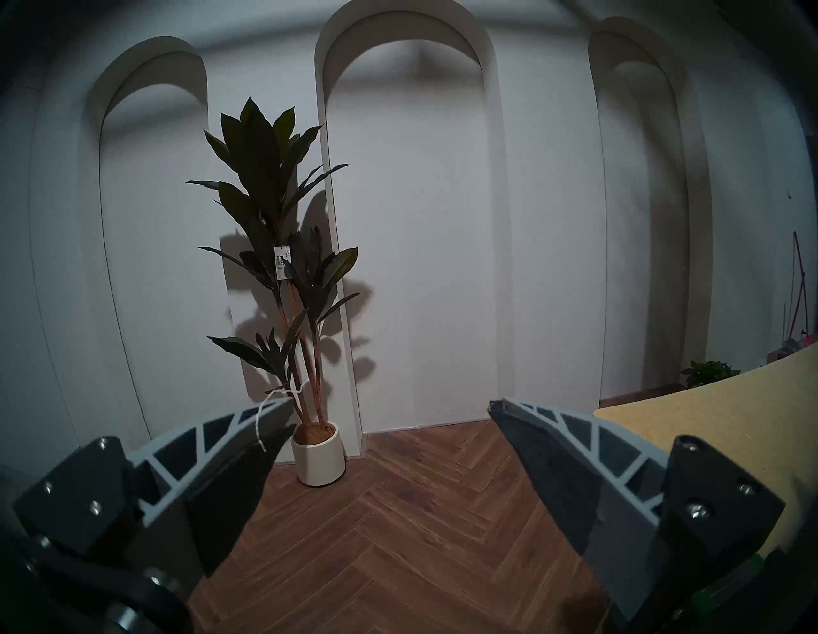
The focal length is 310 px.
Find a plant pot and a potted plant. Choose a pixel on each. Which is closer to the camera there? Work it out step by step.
Plant pot: pixel (319, 463), depth ≈ 128.8 cm
Potted plant: pixel (262, 152), depth ≈ 96.6 cm
Depths: 96.6 < 128.8
Closer to the camera: potted plant
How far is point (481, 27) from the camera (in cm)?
119.6
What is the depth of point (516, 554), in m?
0.898
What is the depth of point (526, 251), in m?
1.394
